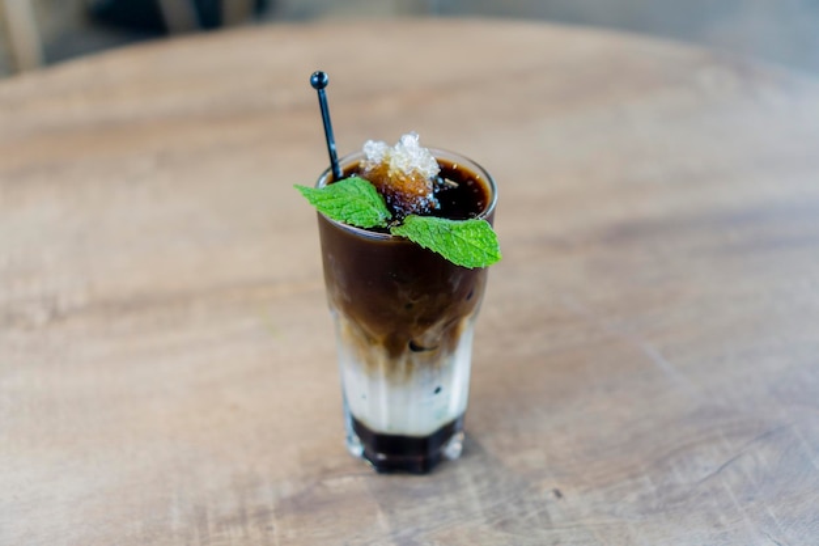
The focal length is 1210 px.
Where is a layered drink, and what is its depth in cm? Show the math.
Position in the image: (406, 313)
Edges: (400, 468), (411, 135)
Apparent span = √((411 - 400)² + (468 - 135)²) = 333 px
Physical span ≈ 15.6 cm
Depth = focal length × physical span / apparent span = 1210 × 15.6 / 333 = 56.7 cm
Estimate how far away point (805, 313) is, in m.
0.688
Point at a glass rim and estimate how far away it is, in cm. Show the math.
Position in the image: (436, 155)
Edges: (315, 186), (493, 178)
Apparent span = √((493 - 315)² + (186 - 178)²) = 178 px
Physical span ≈ 8.4 cm
Depth = focal length × physical span / apparent span = 1210 × 8.4 / 178 = 57.1 cm
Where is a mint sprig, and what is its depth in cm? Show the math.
Position in the image: (414, 227)
Edges: (296, 185), (500, 255)
Apparent span = √((500 - 296)² + (255 - 185)²) = 216 px
Physical span ≈ 9.2 cm
Depth = focal length × physical span / apparent span = 1210 × 9.2 / 216 = 51.5 cm
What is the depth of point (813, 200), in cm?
78.0
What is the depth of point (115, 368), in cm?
65.2
